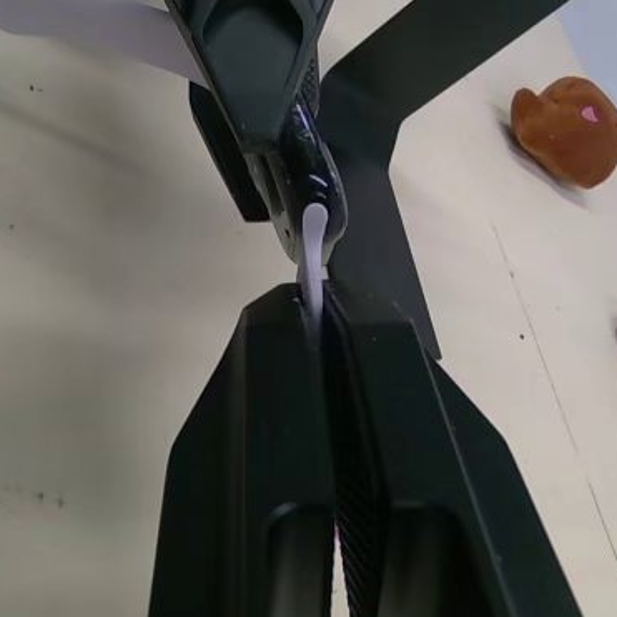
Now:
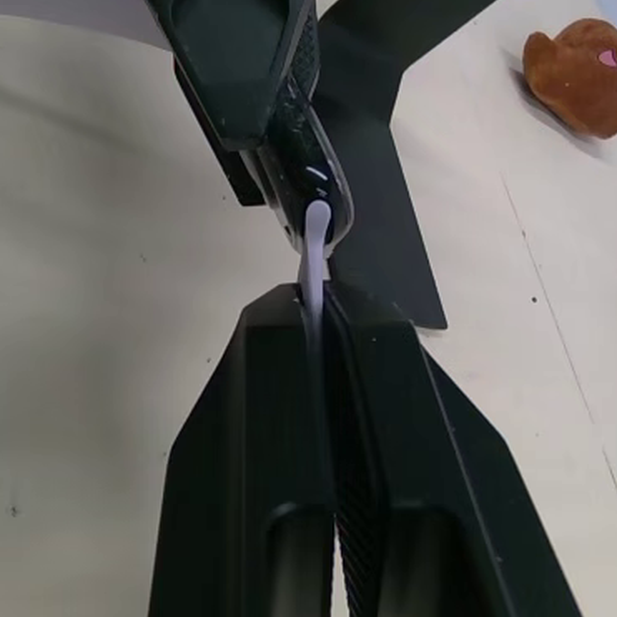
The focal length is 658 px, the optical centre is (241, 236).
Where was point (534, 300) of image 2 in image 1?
[522, 337]
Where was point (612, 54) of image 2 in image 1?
[594, 109]
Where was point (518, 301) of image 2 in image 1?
[506, 338]
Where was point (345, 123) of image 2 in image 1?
[346, 167]
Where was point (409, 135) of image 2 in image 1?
[406, 180]
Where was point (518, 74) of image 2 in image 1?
[506, 126]
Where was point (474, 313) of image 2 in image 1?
[466, 346]
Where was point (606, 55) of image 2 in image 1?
[588, 111]
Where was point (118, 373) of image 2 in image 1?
[147, 376]
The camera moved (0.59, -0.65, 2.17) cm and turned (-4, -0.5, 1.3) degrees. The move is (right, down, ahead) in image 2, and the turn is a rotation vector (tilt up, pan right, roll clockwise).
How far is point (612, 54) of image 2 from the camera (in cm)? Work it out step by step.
In image 1: (594, 109)
Lens distortion: small
Corrected for the turn = (594, 109) rotated by (4, 0.5, -1.3) degrees = (604, 52)
Parallax in x = 604 − 612 = -8 px, too small to triangulate
Depth by eye ≈ 44.7 cm
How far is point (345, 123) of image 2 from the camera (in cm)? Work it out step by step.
In image 1: (346, 167)
Lens distortion: small
Corrected for the turn = (346, 167) rotated by (4, 0.5, -1.3) degrees = (351, 118)
Parallax in x = 351 − 345 = 6 px, too small to triangulate
Depth by eye ≈ 26.5 cm
